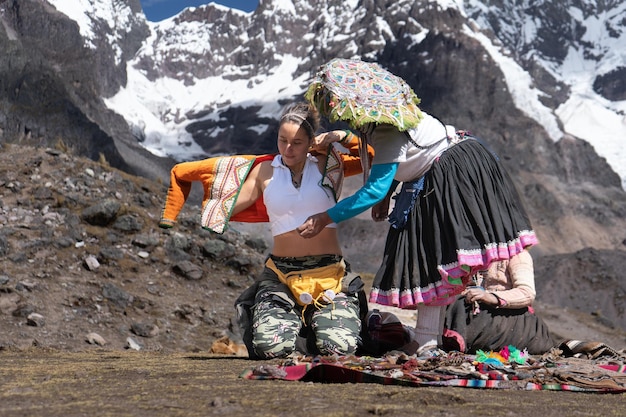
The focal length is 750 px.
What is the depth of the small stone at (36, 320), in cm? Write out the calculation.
Endpoints: (26, 319), (44, 319)
Actual span ≈ 18.5 cm
Span in pixels = 44 - 26 = 18 px
Depth = focal length · actual span / span in pixels = 750 · 18.5 / 18 = 770.8 cm
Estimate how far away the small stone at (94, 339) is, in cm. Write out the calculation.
Endpoints: (85, 336), (106, 341)
Actual span ≈ 21.6 cm
Span in pixels = √((106 - 85)² + (341 - 336)²) = 22 px
Depth = focal length · actual span / span in pixels = 750 · 21.6 / 22 = 736.4 cm
